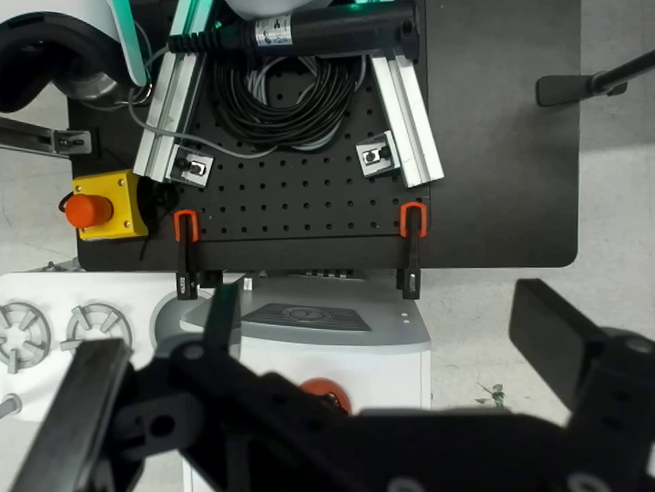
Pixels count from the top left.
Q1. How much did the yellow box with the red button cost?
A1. I can't tell its price from the photo.

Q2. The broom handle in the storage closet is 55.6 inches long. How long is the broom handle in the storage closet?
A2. It is 55.6 inches long.

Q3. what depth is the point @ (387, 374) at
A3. Relative to the camera, the point @ (387, 374) sits at a depth of 49.6 cm.

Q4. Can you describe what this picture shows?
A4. It looks down past dark gripper parts at a black table holding metal rails, a coiled black cable and a yellow box with a red button, with what looks like a white toy kitchen beside it.

